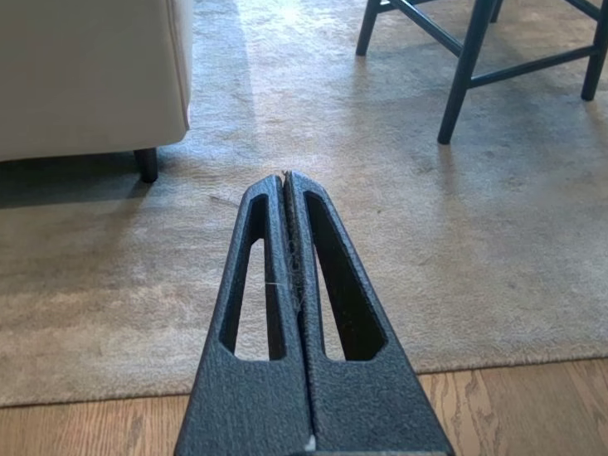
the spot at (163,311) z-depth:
86.7cm
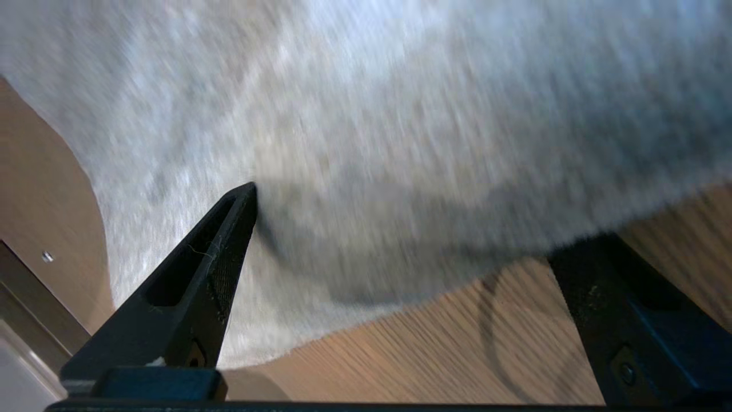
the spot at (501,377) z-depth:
16.8cm
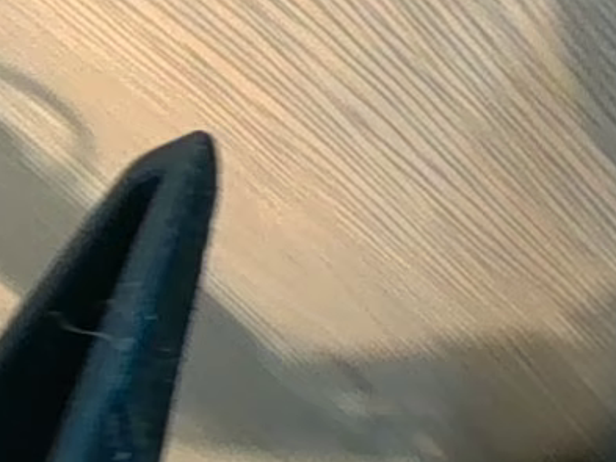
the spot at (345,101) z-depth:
34.3cm
